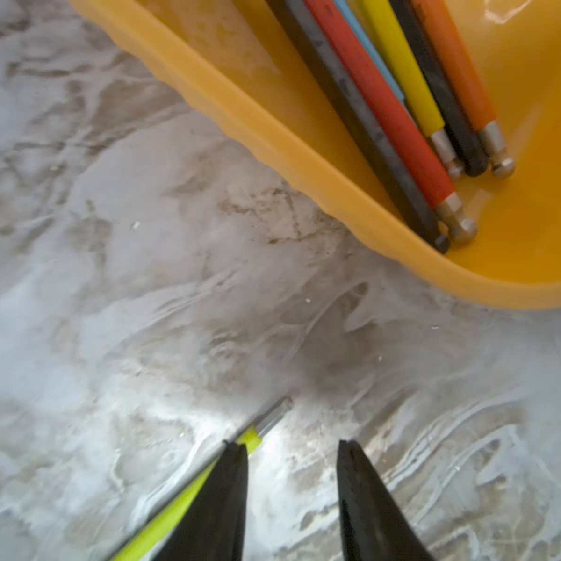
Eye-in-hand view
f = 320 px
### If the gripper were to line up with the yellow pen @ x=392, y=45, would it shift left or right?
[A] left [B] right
[B] right

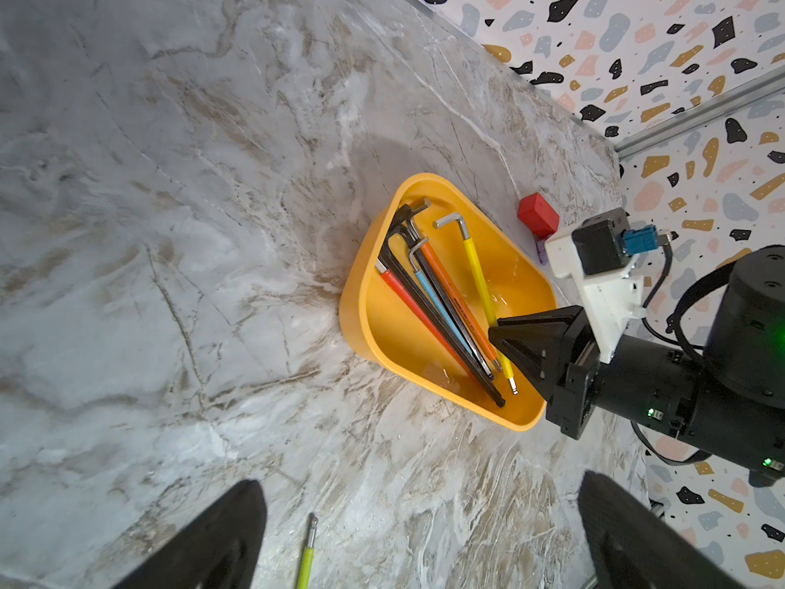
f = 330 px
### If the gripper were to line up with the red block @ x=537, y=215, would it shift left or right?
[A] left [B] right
[B] right

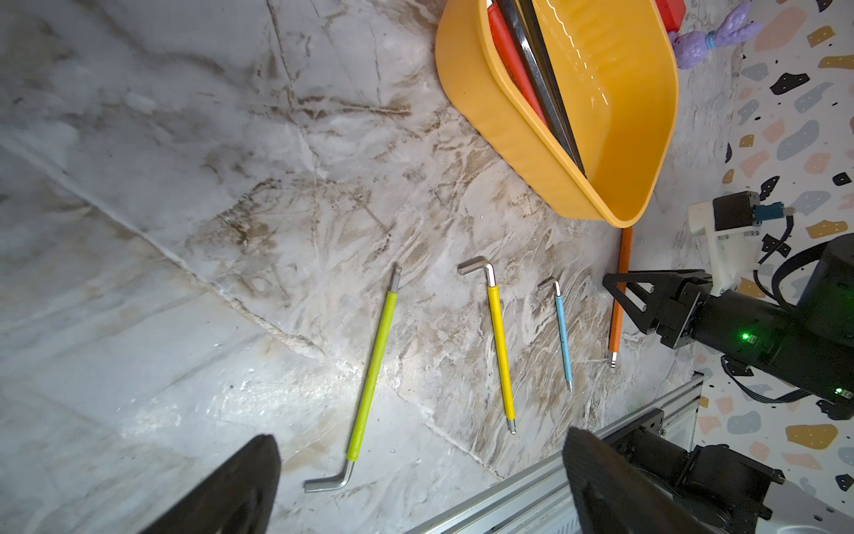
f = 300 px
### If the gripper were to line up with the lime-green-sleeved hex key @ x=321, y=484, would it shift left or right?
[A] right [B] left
[B] left

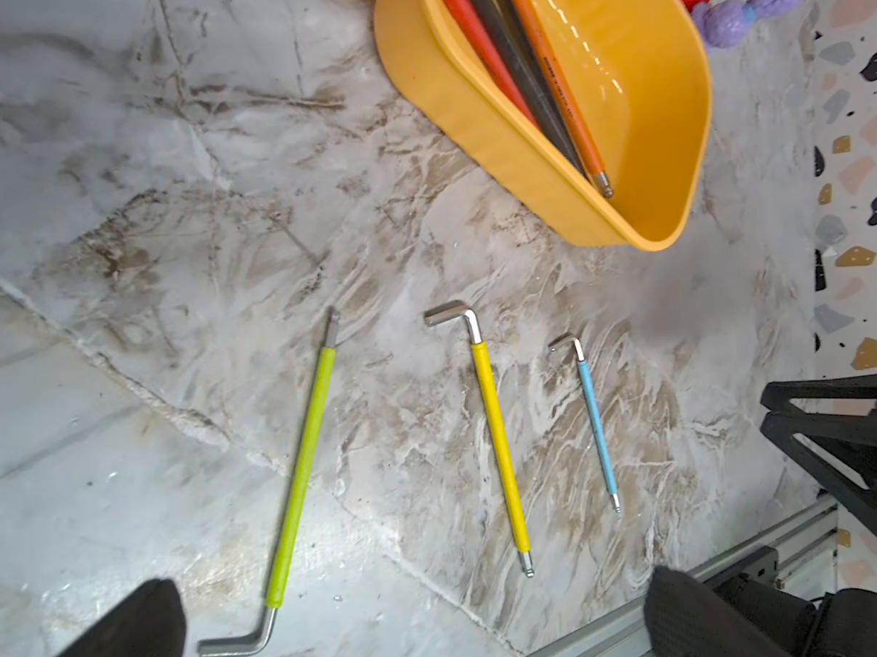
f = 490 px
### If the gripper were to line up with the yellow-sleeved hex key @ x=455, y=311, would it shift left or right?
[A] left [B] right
[B] right

